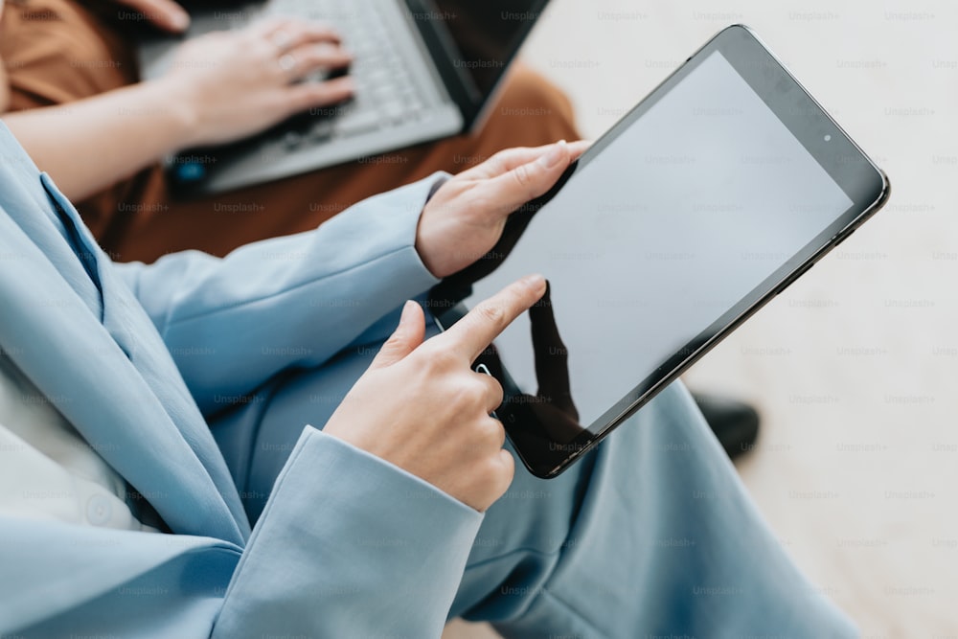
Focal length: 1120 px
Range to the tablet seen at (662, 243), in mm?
Looks like 473 millimeters.

